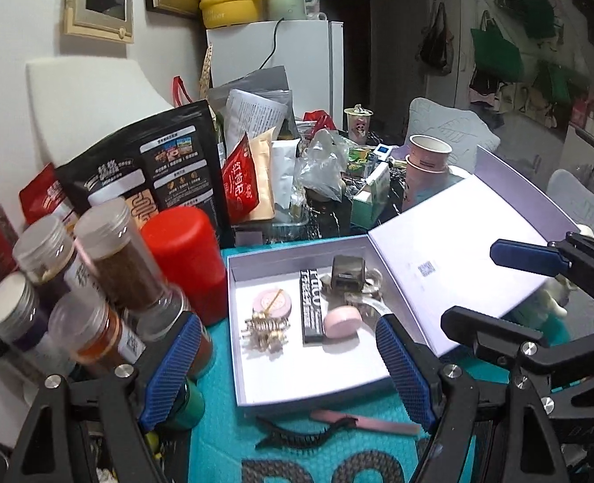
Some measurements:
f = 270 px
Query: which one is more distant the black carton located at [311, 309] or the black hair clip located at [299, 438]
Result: The black carton
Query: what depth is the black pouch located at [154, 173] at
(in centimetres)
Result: Around 32.8cm
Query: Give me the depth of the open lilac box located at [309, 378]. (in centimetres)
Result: Around 30.4cm
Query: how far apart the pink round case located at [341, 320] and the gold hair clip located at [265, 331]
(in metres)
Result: Around 0.094m
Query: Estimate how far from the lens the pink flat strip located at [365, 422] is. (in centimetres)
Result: Around 24.7cm
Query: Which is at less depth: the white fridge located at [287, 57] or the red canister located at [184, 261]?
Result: The red canister
